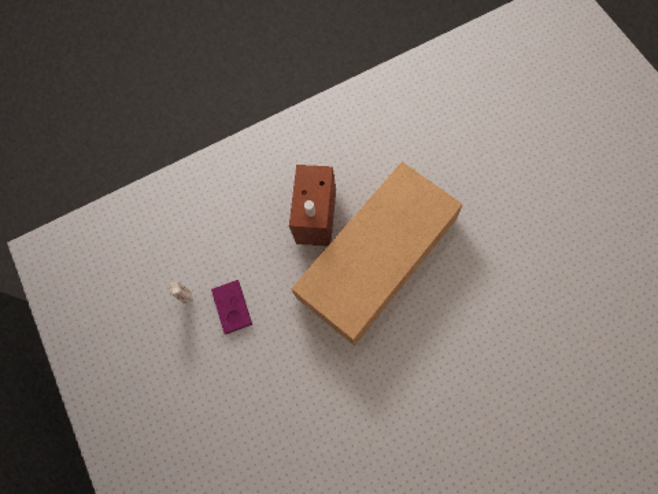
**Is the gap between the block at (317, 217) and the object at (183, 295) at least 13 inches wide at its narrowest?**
Nope.

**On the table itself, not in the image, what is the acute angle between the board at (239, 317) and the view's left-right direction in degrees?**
70

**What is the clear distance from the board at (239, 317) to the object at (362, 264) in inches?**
3

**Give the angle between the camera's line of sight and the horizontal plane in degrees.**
71

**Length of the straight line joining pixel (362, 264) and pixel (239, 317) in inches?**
7

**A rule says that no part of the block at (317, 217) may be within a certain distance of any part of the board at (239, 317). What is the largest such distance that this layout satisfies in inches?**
4

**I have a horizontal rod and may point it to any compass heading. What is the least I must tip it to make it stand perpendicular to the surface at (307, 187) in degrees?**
87

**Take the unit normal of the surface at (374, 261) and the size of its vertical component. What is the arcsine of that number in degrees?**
90

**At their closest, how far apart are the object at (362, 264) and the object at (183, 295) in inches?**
6

